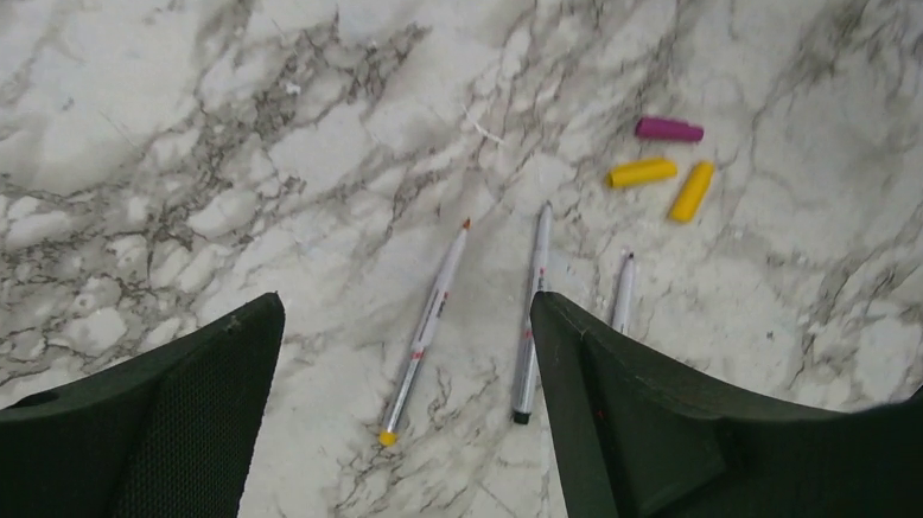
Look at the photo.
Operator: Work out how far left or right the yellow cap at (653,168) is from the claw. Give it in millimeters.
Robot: right by 142 mm
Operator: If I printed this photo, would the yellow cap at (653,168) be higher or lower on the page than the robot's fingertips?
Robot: higher
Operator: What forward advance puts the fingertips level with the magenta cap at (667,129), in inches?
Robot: 7 in
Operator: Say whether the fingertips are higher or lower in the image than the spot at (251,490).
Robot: higher
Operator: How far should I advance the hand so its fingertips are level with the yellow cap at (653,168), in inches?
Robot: 6 in
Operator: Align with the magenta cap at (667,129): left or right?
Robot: right
